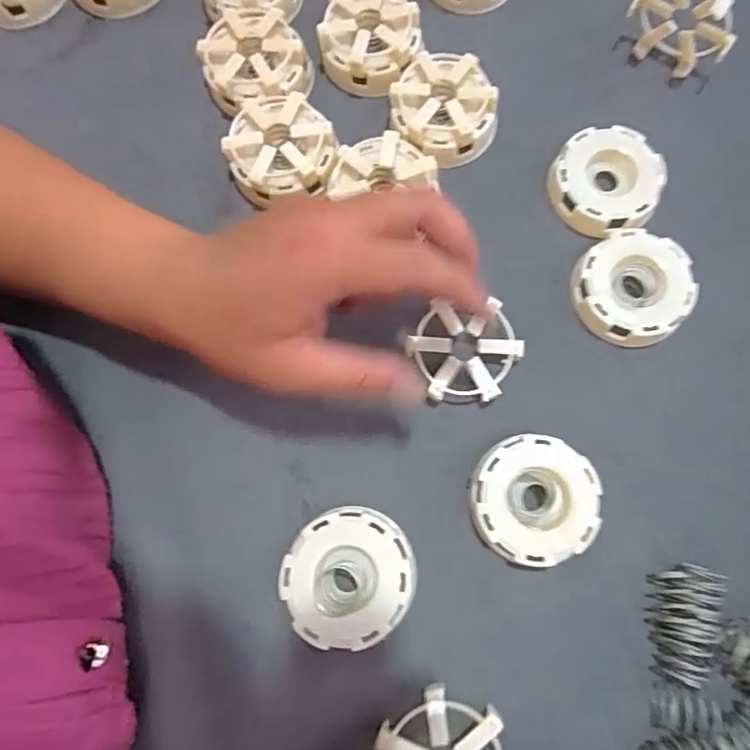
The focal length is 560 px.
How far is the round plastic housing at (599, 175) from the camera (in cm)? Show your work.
Edge pixels: (546, 182), (667, 182)
Actual size ≈ 7.4 cm
Size in the image = 667 − 546 = 121 px
Depth = focal length × actual size ÷ size in the image = 560 × 7.4 ÷ 121 = 34.2 cm
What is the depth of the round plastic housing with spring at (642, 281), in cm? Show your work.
Edge pixels: (569, 288), (698, 288)
Actual size ≈ 7.4 cm
Size in the image = 698 − 569 = 129 px
Depth = focal length × actual size ÷ size in the image = 560 × 7.4 ÷ 129 = 32.1 cm
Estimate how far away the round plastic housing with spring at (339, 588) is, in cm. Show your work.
Edge pixels: (347, 506), (347, 651)
Actual size ≈ 7.4 cm
Size in the image = 651 − 506 = 145 px
Depth = focal length × actual size ÷ size in the image = 560 × 7.4 ÷ 145 = 28.6 cm
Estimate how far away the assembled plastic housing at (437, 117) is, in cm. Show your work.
Edge pixels: (443, 53), (443, 168)
Actual size ≈ 7.3 cm
Size in the image = 168 − 53 = 115 px
Depth = focal length × actual size ÷ size in the image = 560 × 7.3 ÷ 115 = 35.5 cm
